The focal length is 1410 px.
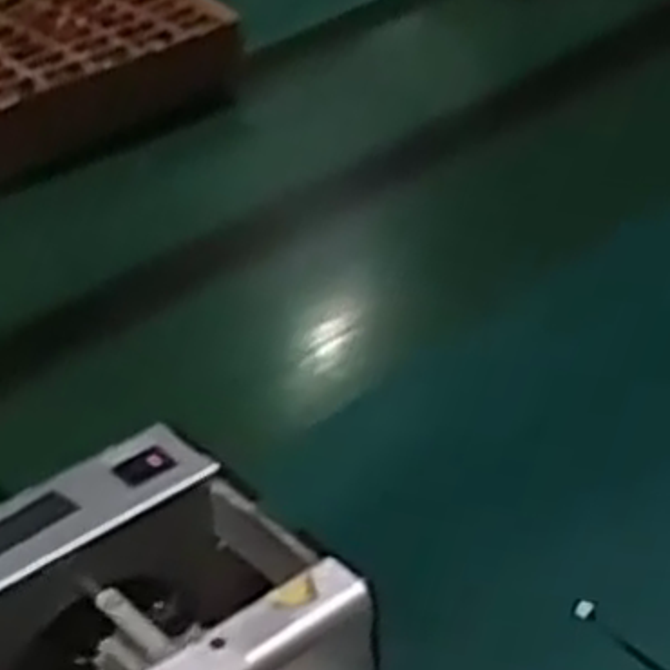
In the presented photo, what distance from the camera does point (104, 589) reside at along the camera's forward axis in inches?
19.06

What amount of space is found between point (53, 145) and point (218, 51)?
14.3 cm

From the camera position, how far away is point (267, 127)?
3.566 ft

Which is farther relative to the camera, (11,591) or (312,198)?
(312,198)

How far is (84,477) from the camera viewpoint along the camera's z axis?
0.50m

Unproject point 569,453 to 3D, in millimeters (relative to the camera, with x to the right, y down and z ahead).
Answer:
(153, 77, 914)

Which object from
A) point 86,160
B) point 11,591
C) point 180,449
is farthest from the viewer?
point 86,160

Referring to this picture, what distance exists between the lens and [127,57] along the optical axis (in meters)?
1.09

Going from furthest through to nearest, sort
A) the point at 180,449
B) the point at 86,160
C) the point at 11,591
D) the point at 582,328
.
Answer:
the point at 86,160 > the point at 582,328 > the point at 180,449 > the point at 11,591

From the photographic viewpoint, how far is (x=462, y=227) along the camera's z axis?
110.2 cm

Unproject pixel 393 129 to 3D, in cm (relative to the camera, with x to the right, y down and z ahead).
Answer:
(4.7, -16.1, 114.5)

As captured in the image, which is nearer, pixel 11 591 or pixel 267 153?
pixel 11 591

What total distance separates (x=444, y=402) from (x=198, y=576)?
0.42 meters

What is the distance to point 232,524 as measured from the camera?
19.98 inches

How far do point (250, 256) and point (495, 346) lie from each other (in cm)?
20.9

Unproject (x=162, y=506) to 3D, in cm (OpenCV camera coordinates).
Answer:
(-6.1, 6.1, 49.5)

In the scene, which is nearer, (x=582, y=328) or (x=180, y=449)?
(x=180, y=449)

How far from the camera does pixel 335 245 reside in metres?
1.06

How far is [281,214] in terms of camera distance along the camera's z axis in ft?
3.40

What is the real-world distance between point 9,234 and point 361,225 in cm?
26.0

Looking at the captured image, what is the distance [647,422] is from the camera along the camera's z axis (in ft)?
2.95

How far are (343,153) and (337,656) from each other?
690mm

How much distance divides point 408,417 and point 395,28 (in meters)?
0.42
